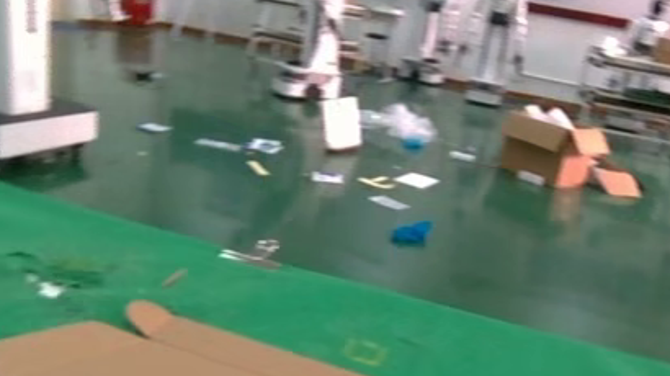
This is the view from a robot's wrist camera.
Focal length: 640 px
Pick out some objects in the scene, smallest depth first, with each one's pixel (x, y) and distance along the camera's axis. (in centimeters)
- white paper sheet: [415, 180]; 392.4 cm
- open brown cardboard box: [561, 157]; 407.6 cm

